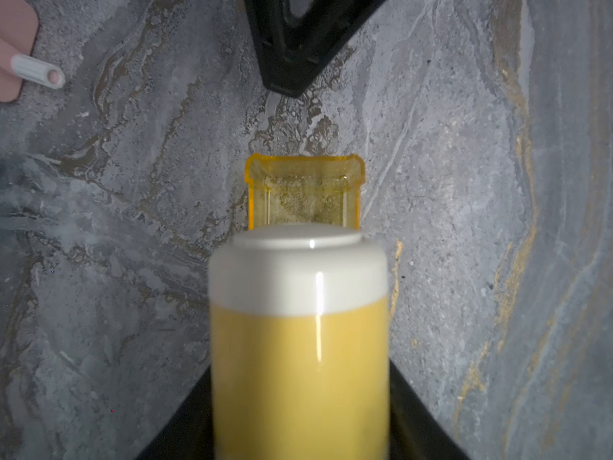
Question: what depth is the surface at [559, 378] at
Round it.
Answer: It's 5 in away.

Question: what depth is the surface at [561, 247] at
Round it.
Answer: It's 5 in away.

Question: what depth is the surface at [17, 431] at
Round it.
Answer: It's 6 in away.

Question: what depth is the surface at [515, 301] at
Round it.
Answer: It's 5 in away.

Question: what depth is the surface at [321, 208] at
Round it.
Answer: It's 5 in away.

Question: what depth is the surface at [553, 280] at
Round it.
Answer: It's 5 in away.

